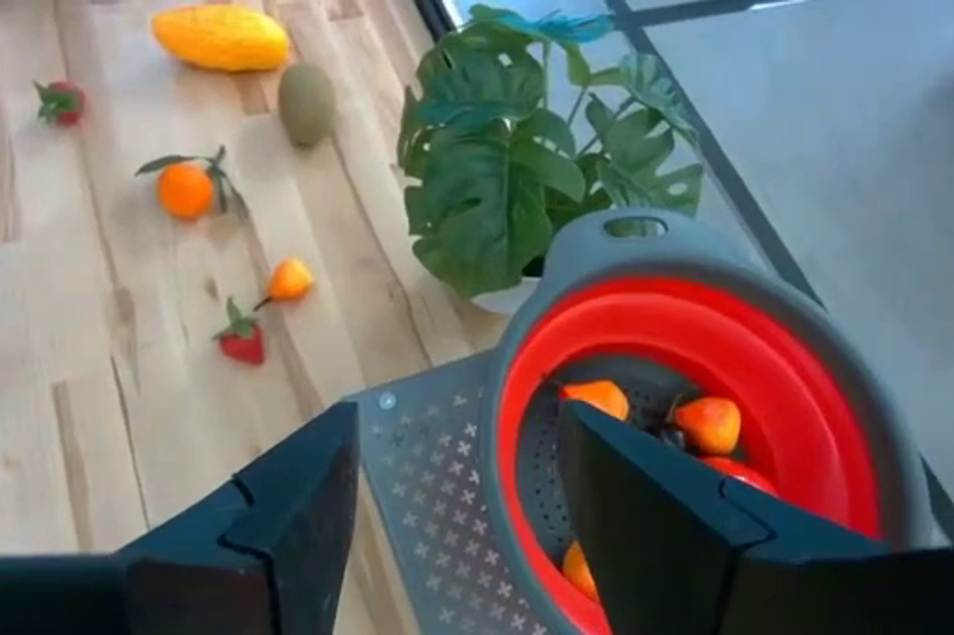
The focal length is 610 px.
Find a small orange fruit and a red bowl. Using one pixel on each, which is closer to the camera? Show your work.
Small orange fruit: pixel (184, 182), depth ≈ 47.9 cm
Red bowl: pixel (670, 322), depth ≈ 31.7 cm
Comparison: 31.7 < 47.9
Answer: red bowl
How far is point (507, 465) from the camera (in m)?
0.26
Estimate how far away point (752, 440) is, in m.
0.32
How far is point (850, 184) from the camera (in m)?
1.86
